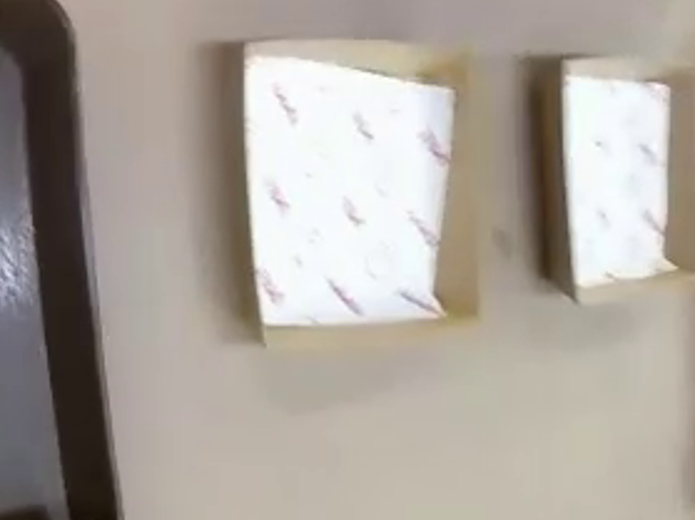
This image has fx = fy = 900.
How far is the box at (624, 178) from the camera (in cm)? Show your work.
Real size ≈ 15.2 cm
Edges: (616, 57), (633, 293)
Apparent size = sqrt((633 - 616)^2 + (293 - 57)^2) = 237 px
Distance = focal length * real size / apparent size = 900 * 15.2 / 237 = 57.7 cm
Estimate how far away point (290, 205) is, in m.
0.44
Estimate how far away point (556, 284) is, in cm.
54.3
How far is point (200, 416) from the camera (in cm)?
42.3
